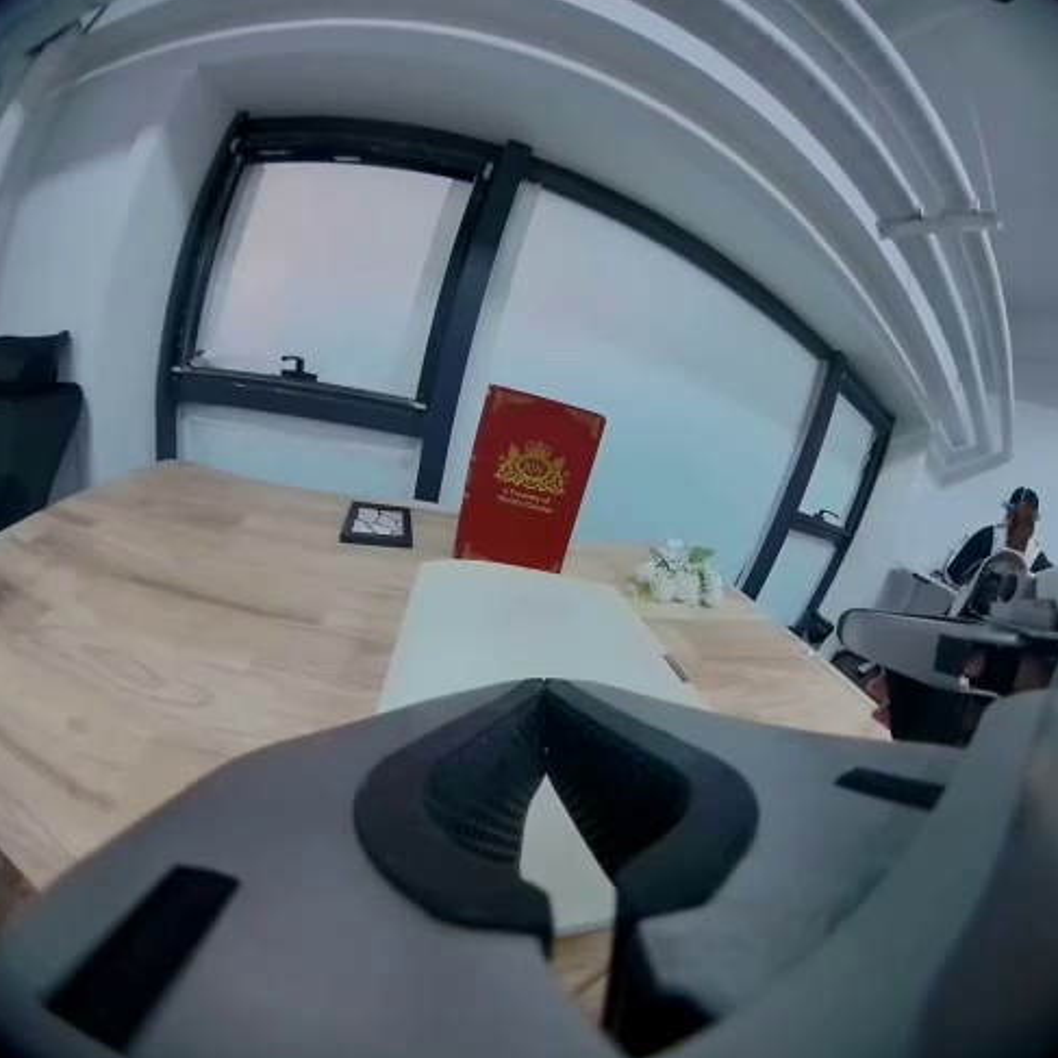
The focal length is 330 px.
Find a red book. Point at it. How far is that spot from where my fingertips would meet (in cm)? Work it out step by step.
Where the fingertips would meet: at (565, 673), depth ≈ 11.0 cm
Red book: at (537, 446), depth ≈ 46.0 cm
Ahead = object depth - fingertip depth = 46.0 - 11.0 = 35.0 cm
Right of the fingertips ≈ -1.6 cm
Down from the fingertips ≈ -16.1 cm
Distance = √(ahead² + right² + down²) = √(35.0² + (-1.6)² + (-16.1)²) = 38.6 cm
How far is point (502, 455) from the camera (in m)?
0.46
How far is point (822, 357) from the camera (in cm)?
123.9
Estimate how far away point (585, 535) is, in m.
1.25
